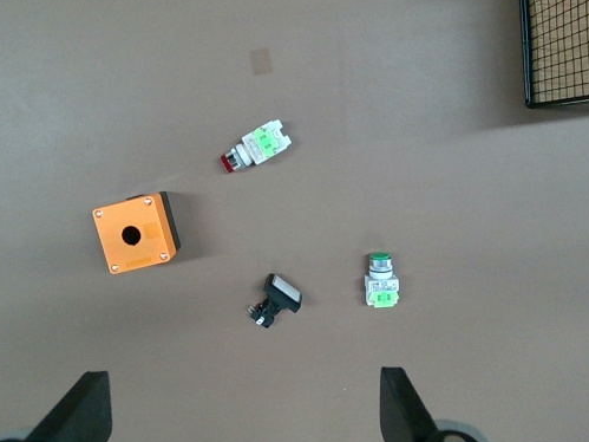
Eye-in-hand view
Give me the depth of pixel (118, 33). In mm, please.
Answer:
528 mm
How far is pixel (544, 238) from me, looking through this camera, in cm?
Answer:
59.3 cm
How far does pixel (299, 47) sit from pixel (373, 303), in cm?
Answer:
32.2 cm
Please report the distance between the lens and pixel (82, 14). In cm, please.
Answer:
52.3 cm
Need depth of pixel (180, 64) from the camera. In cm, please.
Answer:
53.8 cm
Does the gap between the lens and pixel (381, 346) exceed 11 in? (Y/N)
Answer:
Y
